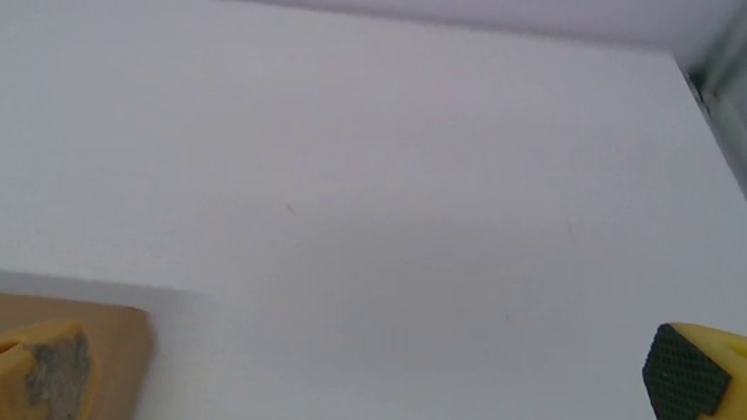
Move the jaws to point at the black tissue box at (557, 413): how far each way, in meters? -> Black tissue box not found
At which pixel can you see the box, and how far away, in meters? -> (119, 389), 0.287 m
